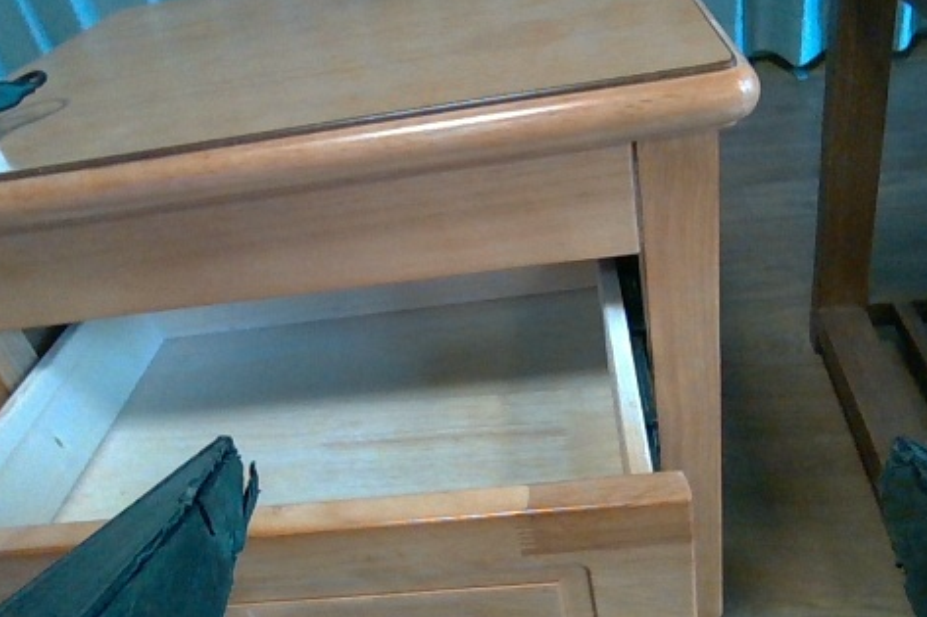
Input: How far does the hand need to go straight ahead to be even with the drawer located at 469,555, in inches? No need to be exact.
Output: 5
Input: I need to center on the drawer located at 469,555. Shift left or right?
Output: left
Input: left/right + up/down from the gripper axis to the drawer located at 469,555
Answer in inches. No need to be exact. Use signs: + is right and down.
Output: (-1, 6)
